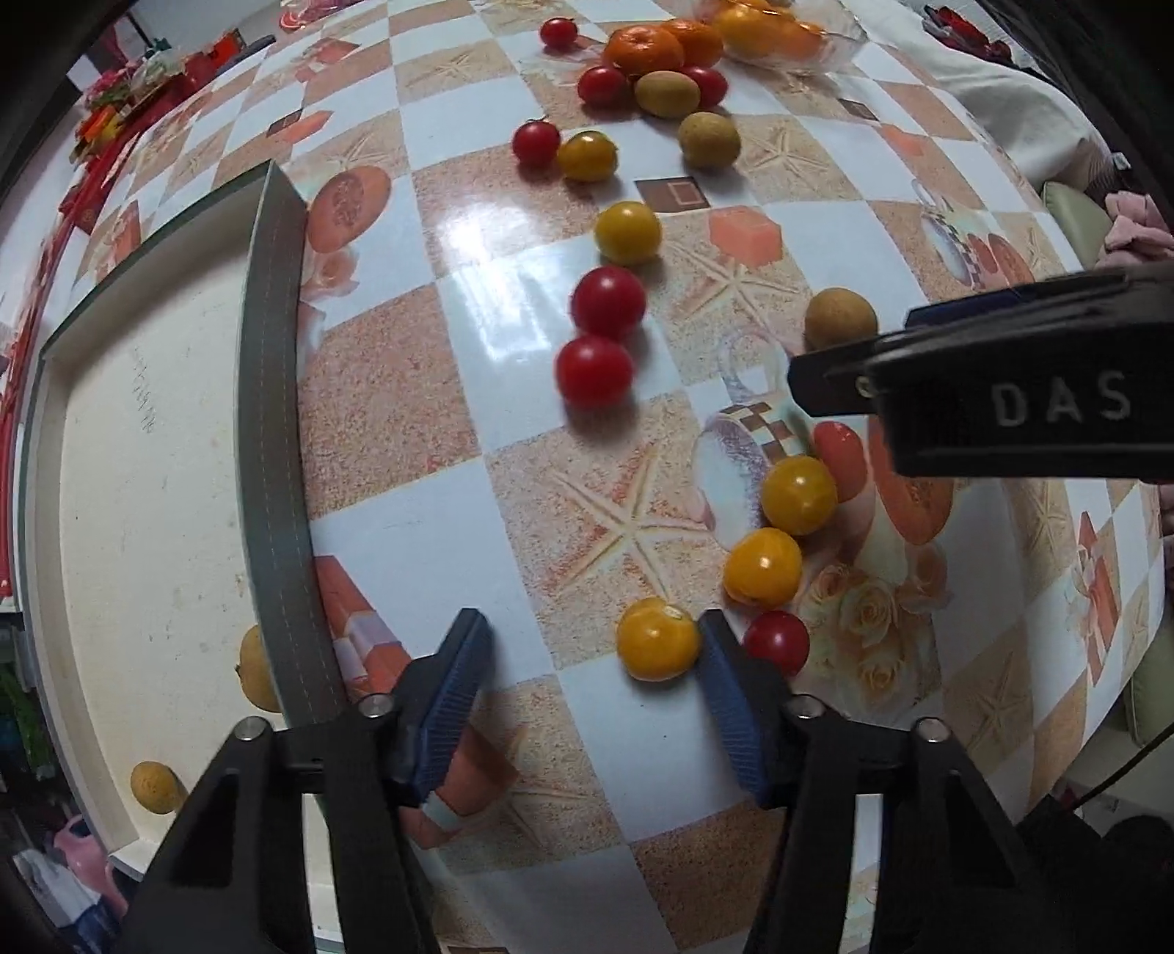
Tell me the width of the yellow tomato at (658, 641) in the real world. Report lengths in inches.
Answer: 0.8 inches
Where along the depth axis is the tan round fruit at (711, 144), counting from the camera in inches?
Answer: 4.9 inches
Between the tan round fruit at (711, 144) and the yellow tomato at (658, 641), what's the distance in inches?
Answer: 6.7 inches
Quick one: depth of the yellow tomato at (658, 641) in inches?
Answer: 4.1 inches
